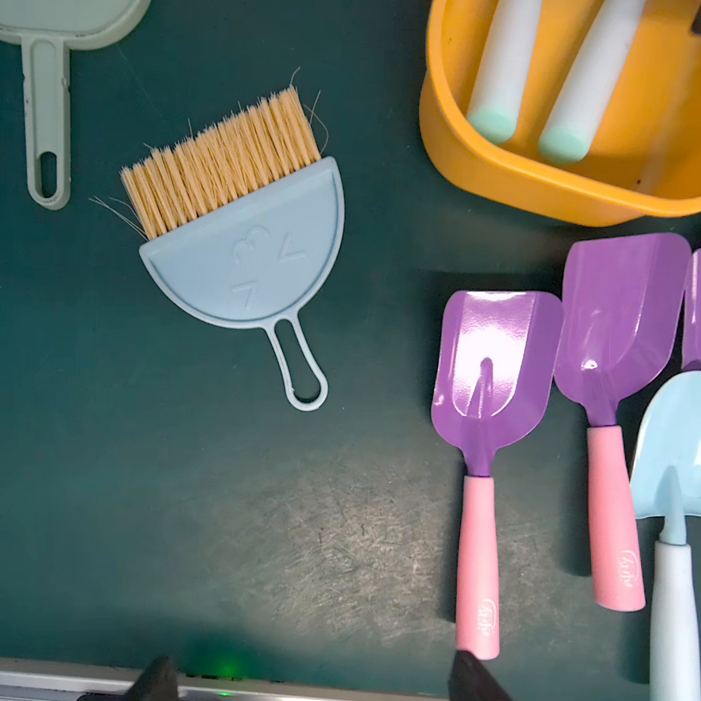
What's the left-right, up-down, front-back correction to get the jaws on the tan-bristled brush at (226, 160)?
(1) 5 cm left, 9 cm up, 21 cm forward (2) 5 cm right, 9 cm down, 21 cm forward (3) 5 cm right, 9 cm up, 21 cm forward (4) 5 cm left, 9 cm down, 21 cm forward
1

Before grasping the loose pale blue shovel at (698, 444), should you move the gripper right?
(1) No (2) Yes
2

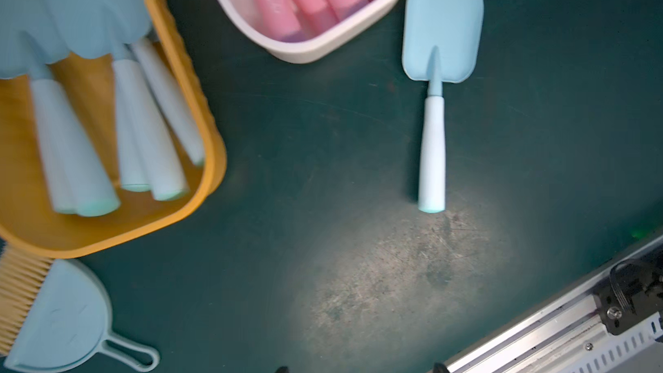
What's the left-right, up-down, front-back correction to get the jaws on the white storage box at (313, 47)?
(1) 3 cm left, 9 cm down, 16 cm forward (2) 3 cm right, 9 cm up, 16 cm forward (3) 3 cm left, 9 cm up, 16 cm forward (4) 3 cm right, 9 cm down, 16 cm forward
3

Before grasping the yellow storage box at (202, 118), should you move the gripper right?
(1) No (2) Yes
1

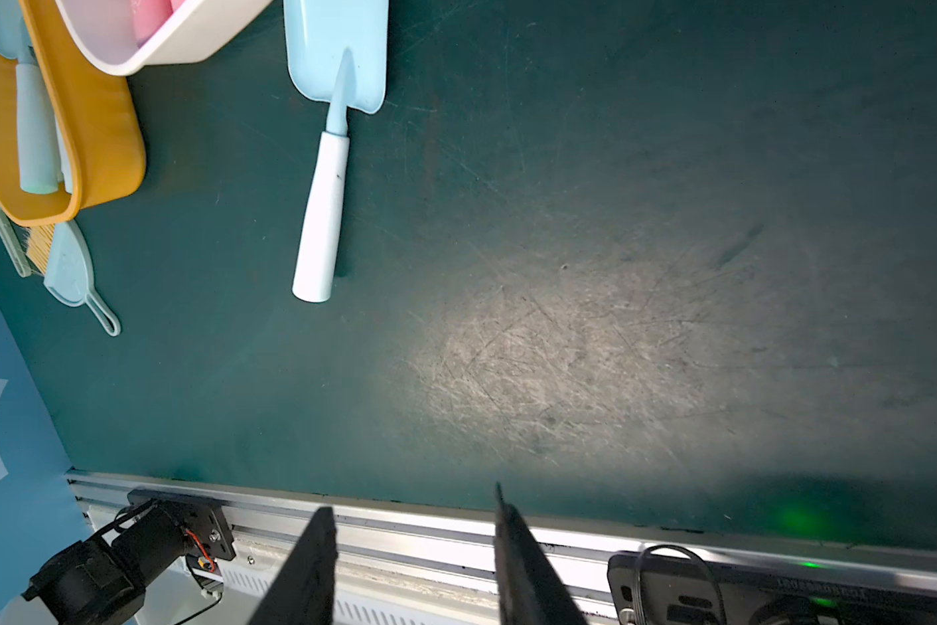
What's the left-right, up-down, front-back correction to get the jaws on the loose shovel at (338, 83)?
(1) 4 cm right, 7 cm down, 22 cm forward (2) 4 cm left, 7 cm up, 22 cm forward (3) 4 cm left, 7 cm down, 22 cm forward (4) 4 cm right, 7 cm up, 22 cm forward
2

